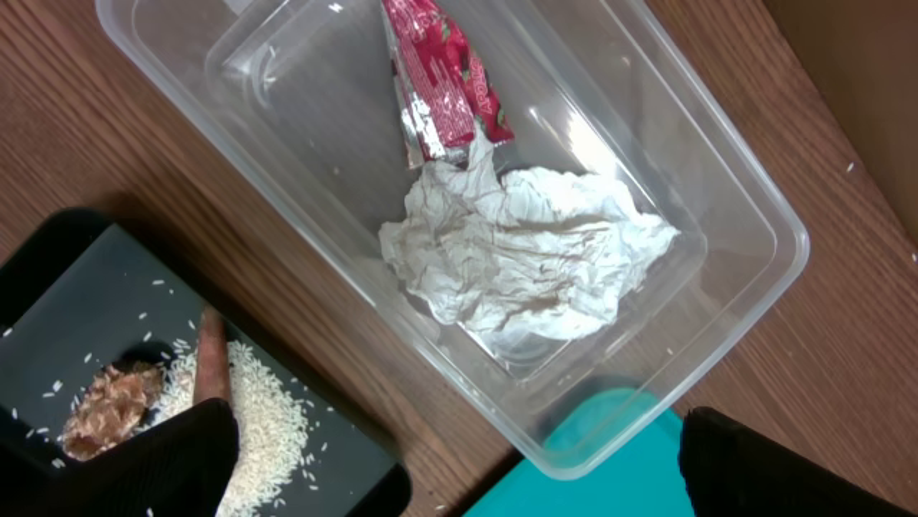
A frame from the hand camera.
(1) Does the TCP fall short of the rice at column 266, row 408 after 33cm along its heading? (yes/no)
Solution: no
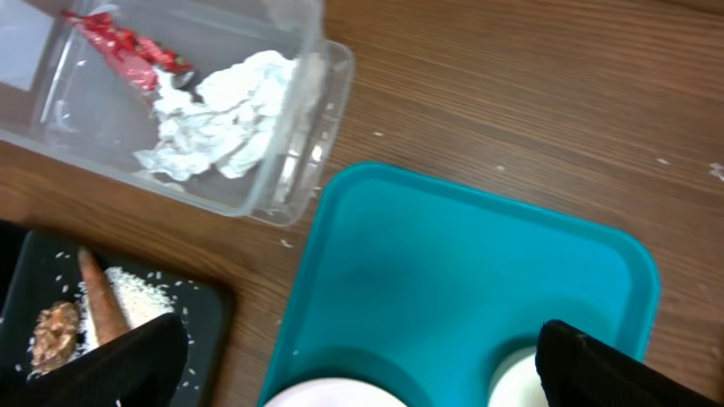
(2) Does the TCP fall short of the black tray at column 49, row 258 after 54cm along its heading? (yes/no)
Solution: no
